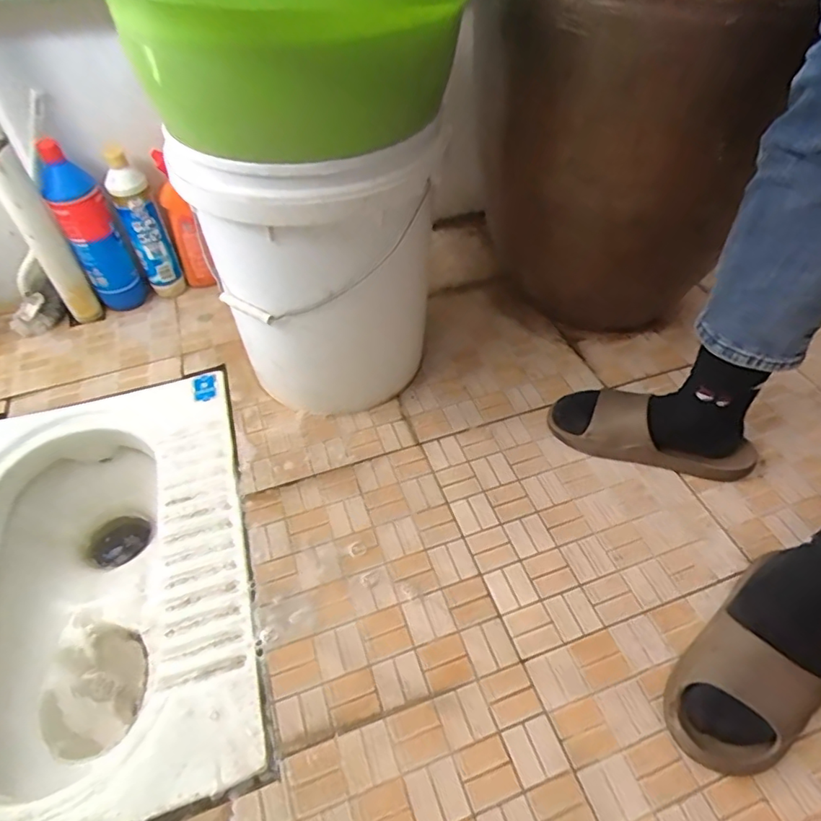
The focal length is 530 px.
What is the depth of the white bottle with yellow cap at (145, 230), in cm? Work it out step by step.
Opposite edges: (109, 146), (175, 296)
True size ~ 25.2 cm
Size in pixels = sqrt((175 - 109)**2 + (296 - 146)**2) = 164 px
Distance = focal length * true size / size in pixels = 530 * 25.2 / 164 = 81.4 cm
